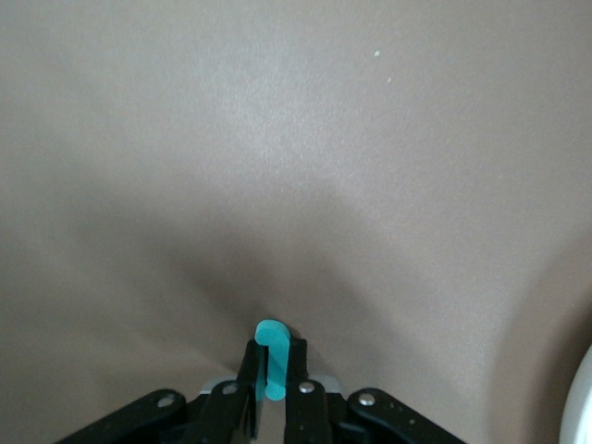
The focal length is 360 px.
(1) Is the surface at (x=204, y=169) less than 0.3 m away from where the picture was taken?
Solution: Yes
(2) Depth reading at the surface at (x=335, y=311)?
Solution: The surface at (x=335, y=311) sits about 0.161 m away.
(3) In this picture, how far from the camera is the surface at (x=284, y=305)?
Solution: 0.159 m from the camera.
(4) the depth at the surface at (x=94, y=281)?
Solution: About 0.152 m from the camera.
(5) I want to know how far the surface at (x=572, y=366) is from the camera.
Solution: Its depth is about 0.171 m.
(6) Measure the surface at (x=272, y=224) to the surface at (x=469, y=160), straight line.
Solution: Around 0.090 m, point to point.
